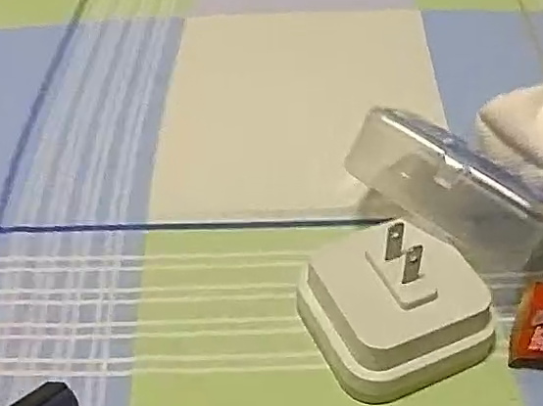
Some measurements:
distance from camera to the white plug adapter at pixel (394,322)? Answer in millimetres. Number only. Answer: 256
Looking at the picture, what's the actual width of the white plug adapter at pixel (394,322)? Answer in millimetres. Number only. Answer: 66
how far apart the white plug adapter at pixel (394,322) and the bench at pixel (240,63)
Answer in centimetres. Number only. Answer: 20.8
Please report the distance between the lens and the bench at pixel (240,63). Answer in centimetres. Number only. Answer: 40.7
